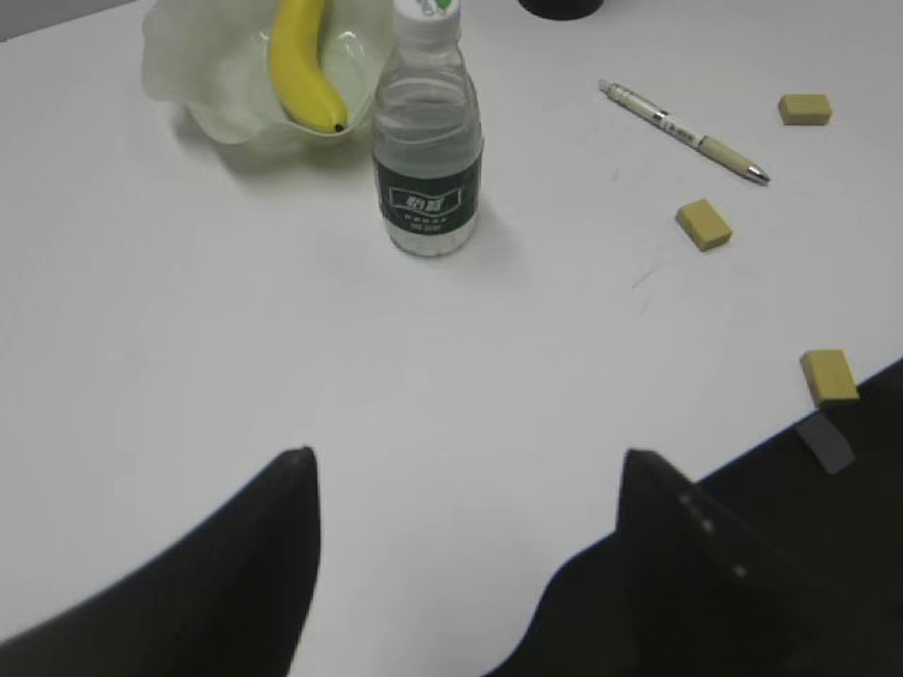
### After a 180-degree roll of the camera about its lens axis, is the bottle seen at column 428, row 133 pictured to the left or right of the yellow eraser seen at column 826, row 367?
Right

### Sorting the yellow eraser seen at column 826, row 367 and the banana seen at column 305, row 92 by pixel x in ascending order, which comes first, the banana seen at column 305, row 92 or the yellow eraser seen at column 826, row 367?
The banana

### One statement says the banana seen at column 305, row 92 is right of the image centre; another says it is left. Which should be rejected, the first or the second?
The first

